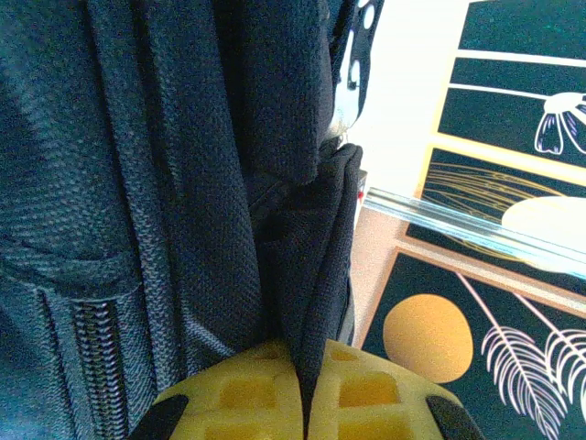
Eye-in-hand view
Check whether point (163,306) lies at a greater depth than point (504,339).
(A) No
(B) Yes
A

Check whether point (59,220) lies at a greater depth than point (488,71).
(A) No
(B) Yes
A

